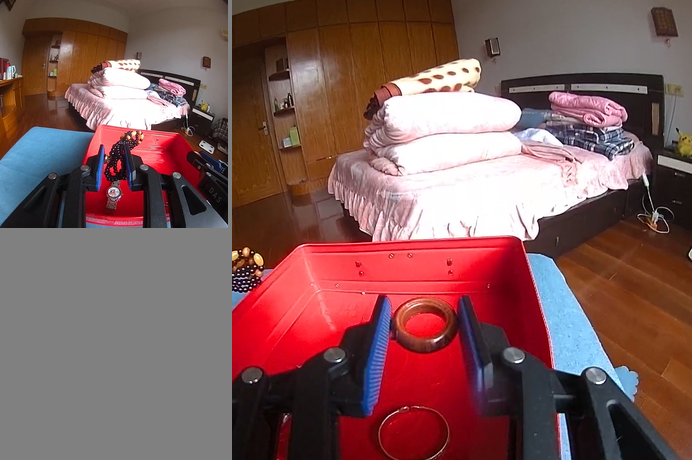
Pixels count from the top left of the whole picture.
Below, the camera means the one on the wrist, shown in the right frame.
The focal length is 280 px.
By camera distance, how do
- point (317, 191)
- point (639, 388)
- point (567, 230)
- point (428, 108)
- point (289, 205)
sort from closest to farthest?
point (639, 388) < point (428, 108) < point (567, 230) < point (289, 205) < point (317, 191)

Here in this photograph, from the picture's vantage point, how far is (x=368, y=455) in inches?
5.20

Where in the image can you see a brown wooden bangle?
(426,325)

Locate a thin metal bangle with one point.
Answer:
[413,435]

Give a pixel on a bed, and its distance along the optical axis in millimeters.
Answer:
(469, 194), 932 millimeters

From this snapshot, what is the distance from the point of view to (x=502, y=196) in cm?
99.2

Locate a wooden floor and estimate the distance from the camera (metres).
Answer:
[649, 302], 0.942 metres

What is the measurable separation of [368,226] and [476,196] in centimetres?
53.1

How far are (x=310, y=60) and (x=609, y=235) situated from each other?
3.429m

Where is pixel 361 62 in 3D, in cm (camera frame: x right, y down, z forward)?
(-114.9, -207.6, 278.4)

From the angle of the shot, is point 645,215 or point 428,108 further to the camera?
point 645,215

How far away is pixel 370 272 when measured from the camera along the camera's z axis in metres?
0.294

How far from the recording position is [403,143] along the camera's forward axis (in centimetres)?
104.7

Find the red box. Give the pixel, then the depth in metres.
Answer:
[342, 284], 0.302 metres

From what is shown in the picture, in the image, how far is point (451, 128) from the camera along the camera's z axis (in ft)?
3.525

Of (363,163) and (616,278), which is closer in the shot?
(616,278)

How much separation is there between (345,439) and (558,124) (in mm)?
1807

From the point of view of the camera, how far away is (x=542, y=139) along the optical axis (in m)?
1.412

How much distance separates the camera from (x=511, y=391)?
0.069 metres

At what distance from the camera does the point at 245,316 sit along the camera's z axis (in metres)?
0.181

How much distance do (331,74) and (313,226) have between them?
1.935 metres

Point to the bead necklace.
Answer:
(241, 270)

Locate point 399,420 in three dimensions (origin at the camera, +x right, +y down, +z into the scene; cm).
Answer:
(-4.0, 13.7, 16.0)
